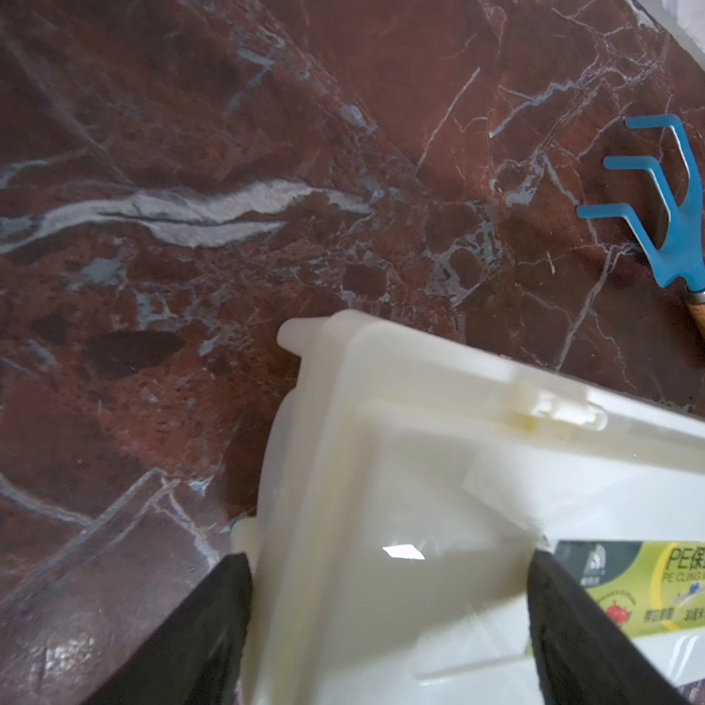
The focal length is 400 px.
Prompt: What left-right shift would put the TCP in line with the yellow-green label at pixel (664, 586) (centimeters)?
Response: My estimate is 9.1 centimeters right.

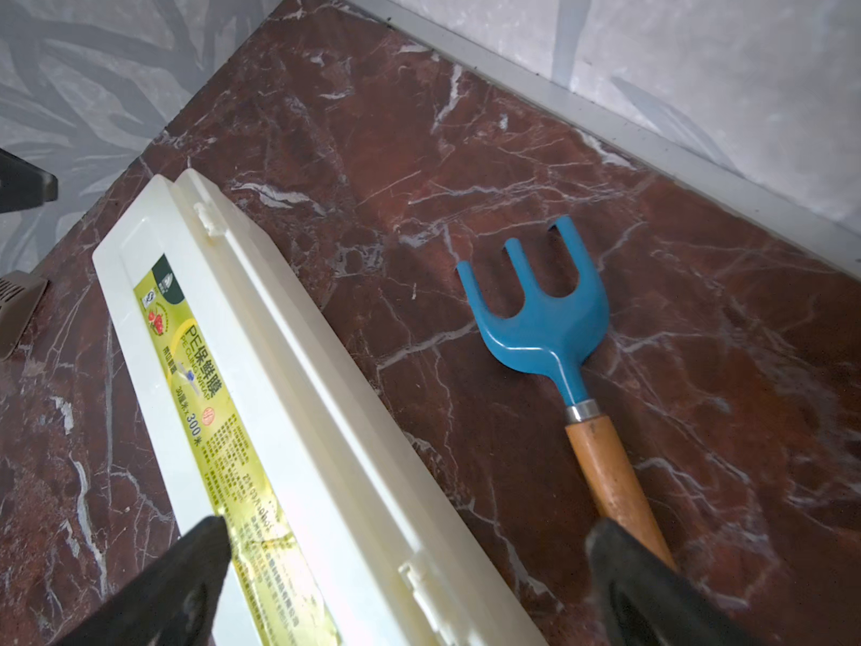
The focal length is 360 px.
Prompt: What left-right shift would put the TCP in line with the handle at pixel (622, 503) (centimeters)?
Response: My estimate is 10.0 centimeters right.

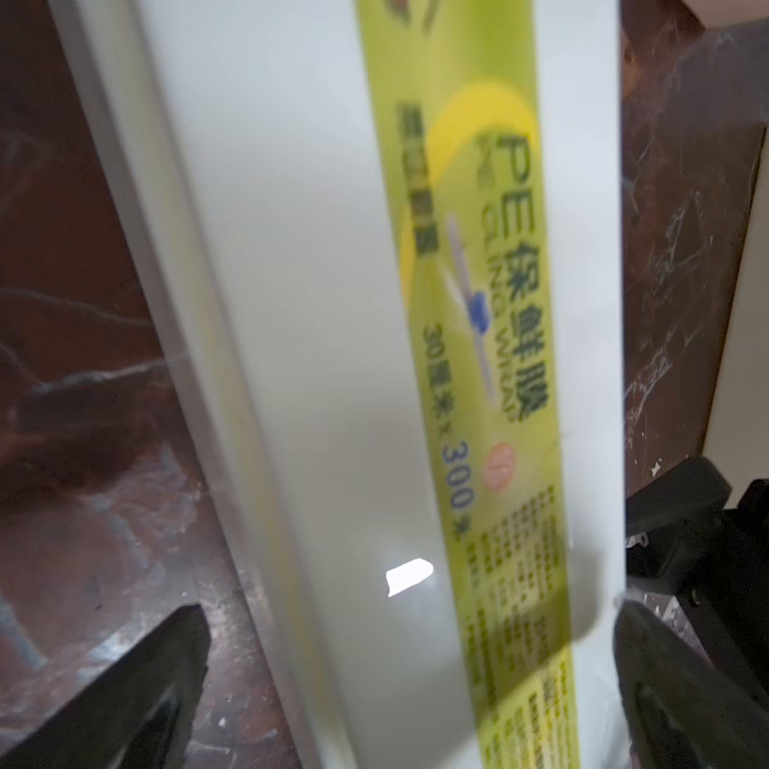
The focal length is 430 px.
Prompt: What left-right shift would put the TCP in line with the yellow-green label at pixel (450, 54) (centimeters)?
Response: My estimate is 0.5 centimeters right.

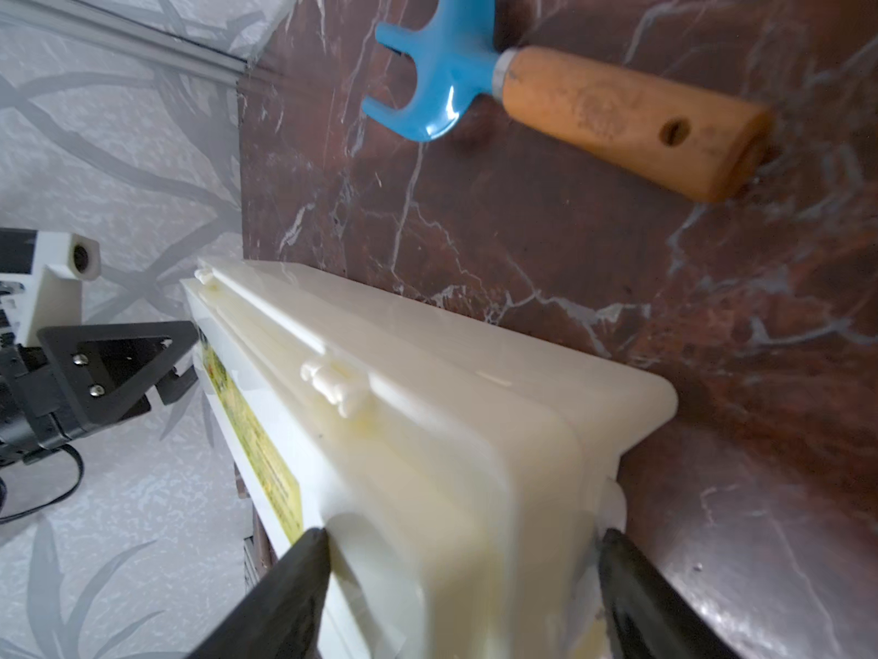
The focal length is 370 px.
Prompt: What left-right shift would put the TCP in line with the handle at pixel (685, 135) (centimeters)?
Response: My estimate is 5.6 centimeters right.

